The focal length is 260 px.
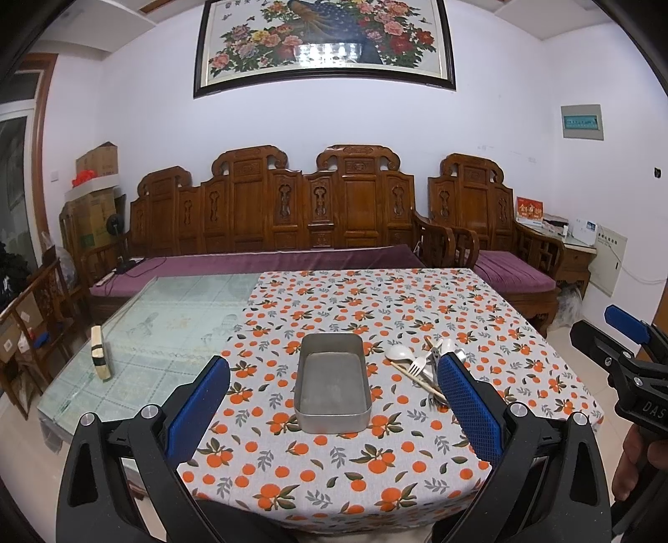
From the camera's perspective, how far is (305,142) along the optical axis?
4.698 ft

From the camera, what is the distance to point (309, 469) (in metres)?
0.302

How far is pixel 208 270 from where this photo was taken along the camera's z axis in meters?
1.280

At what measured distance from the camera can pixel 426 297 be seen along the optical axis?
0.762 m

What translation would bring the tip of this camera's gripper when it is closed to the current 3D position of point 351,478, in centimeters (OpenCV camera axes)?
(2.5, 24.0, 15.8)

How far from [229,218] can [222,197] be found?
0.154 m

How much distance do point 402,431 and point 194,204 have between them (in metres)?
1.749

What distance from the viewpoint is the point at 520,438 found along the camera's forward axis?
0.050 meters

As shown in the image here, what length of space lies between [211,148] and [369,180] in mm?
1083

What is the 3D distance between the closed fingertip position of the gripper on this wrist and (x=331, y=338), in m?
0.406

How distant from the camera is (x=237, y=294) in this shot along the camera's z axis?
0.805 meters

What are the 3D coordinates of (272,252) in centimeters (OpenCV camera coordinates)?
(-38.2, -20.0, 155.8)

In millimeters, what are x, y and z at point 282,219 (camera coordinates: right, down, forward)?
(-313, -397, 1533)

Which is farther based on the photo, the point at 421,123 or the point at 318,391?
the point at 421,123

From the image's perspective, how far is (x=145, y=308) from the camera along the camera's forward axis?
71.4 cm

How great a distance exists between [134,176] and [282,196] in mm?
1295

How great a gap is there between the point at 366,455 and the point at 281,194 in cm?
148.3

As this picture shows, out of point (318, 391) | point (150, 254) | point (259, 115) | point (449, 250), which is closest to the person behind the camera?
point (318, 391)

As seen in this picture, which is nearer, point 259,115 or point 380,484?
point 380,484

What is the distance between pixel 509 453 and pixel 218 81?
2016 mm

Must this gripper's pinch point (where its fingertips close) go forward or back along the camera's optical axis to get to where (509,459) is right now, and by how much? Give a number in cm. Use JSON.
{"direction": "back", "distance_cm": 8.6}

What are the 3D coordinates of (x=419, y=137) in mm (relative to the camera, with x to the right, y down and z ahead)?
(556, -951, 1405)

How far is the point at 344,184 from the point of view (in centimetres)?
149.5

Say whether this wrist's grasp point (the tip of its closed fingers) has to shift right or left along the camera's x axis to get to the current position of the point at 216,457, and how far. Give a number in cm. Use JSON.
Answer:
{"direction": "left", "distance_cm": 18.4}

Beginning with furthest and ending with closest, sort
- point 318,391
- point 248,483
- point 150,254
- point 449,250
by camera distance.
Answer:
point 150,254, point 449,250, point 318,391, point 248,483

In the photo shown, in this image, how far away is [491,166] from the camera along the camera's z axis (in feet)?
4.645

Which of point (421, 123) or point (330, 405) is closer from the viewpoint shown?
point (330, 405)
